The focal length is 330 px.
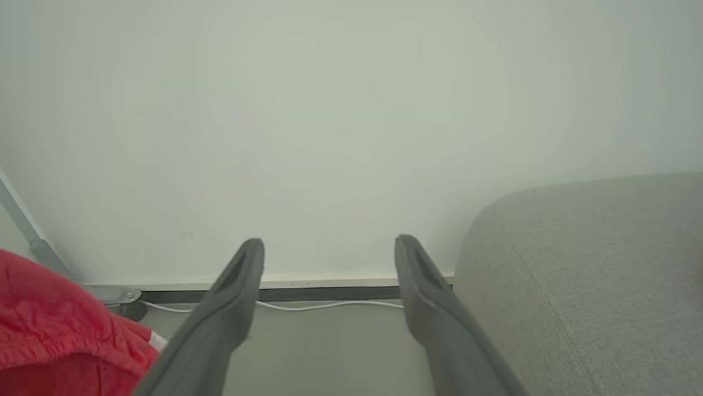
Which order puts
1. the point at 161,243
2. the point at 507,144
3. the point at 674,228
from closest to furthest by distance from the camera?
the point at 674,228 → the point at 507,144 → the point at 161,243

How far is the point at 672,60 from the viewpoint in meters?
0.507

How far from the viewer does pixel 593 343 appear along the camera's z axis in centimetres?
25.3

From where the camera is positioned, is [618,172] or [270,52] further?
[618,172]

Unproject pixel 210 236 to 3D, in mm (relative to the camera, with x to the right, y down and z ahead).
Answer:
(-333, 88, 727)

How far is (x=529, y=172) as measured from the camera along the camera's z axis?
2.023 feet

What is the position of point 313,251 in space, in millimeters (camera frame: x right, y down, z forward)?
(-92, 121, 736)

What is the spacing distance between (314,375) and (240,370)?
0.527 ft

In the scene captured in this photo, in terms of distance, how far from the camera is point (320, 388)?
594 millimetres

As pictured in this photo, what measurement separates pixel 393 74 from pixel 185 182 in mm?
464

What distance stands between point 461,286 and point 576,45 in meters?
0.396

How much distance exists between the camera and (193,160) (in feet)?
2.069

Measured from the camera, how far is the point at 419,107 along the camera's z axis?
0.563m

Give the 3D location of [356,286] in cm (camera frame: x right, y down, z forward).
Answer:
(0.7, 21.0, 76.8)

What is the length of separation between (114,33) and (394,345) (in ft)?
2.556

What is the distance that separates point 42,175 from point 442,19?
2.858 feet

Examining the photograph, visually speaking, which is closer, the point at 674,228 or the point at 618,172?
the point at 674,228

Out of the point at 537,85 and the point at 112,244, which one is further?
the point at 112,244

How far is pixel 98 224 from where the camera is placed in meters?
0.725

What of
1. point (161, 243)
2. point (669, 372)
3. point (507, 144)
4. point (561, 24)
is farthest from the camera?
point (161, 243)

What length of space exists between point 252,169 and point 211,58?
0.679ft

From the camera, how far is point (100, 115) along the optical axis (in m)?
0.589

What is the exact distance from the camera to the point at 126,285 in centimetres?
81.8
